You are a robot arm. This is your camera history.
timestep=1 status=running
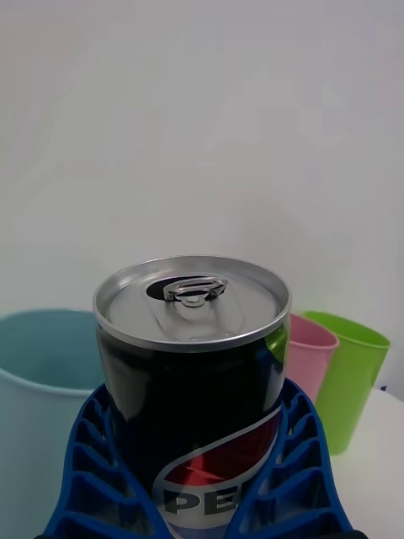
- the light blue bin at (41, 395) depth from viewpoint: 23.1 centimetres
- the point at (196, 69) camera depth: 45.2 centimetres
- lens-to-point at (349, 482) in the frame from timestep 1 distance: 54.1 centimetres
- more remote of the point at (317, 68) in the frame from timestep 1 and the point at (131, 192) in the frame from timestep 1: the point at (317, 68) in the frame from timestep 1
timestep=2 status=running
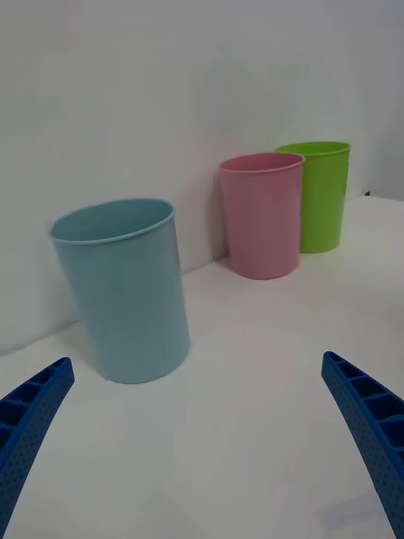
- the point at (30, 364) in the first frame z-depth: 35.3 centimetres
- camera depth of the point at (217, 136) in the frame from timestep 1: 48.9 centimetres
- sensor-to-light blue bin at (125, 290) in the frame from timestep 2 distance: 39.5 centimetres
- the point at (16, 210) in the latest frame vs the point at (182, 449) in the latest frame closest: the point at (182, 449) in the latest frame
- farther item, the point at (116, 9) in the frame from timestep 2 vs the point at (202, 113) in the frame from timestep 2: the point at (202, 113) in the frame from timestep 2
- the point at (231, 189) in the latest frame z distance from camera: 61.9 centimetres
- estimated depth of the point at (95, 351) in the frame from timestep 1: 38.6 centimetres
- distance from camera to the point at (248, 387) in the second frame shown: 44.2 centimetres
